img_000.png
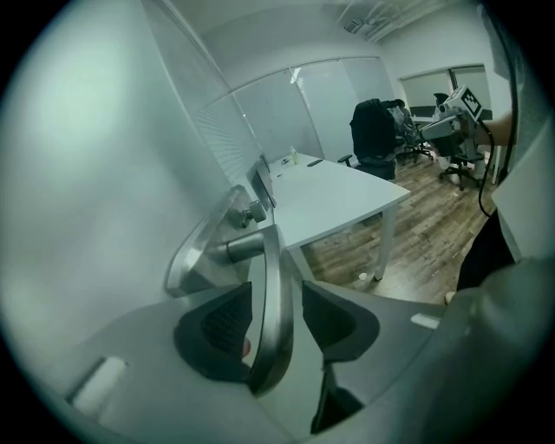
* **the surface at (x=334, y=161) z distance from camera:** 2.44 metres
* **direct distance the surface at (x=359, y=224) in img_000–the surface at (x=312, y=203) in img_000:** 1.00 metres
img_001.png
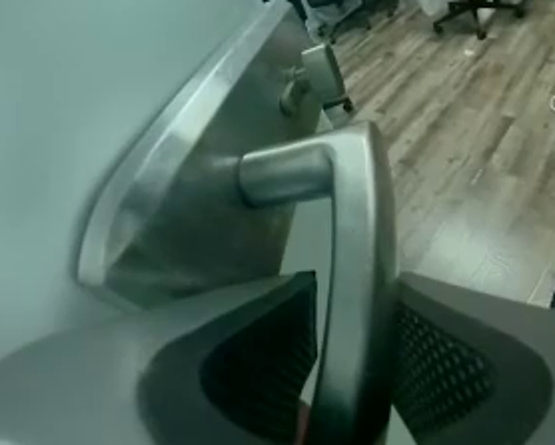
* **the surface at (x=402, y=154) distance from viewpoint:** 1.29 metres
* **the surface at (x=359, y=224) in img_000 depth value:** 1.28 metres
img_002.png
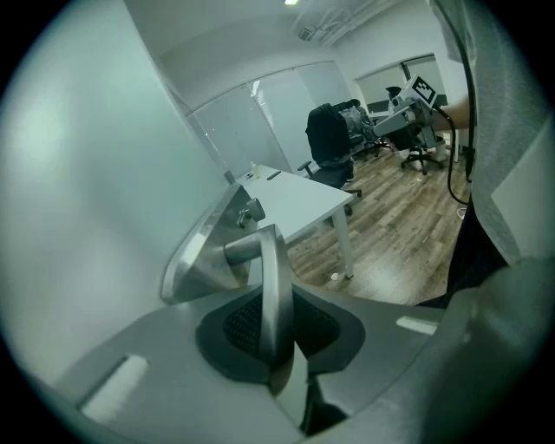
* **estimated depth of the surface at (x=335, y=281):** 0.93 metres
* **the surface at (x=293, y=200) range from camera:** 0.69 metres
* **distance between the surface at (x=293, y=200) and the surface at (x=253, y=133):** 2.18 metres
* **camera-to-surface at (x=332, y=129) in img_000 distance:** 2.10 metres
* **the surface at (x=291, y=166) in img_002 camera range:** 2.63 metres
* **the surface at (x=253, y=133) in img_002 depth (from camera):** 2.17 metres
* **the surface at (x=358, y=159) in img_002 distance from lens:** 2.23 metres
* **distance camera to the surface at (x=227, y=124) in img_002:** 1.96 metres
